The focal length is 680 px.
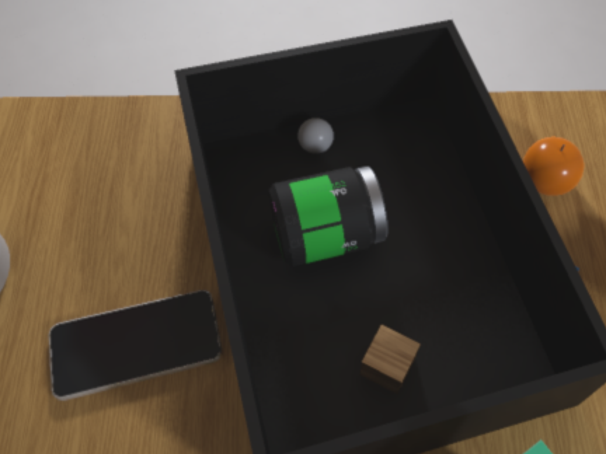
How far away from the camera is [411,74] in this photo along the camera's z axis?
2.541 ft

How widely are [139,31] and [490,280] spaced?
4.578 feet

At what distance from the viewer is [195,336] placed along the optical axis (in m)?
0.676

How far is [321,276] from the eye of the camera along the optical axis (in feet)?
2.325

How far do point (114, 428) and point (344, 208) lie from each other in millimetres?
291

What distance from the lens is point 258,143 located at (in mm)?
793

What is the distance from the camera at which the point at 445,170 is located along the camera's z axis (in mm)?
768

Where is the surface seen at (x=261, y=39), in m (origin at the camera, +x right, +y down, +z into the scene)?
(-0.108, -0.492, 1.790)

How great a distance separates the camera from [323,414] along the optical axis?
64.1 cm

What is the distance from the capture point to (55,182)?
777 millimetres

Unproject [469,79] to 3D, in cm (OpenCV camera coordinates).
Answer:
(17.2, -15.3, 69.1)

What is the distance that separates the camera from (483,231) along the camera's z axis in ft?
2.390

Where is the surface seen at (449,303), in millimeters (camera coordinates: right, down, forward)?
(149, 78, 690)

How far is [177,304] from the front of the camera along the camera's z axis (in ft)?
2.274
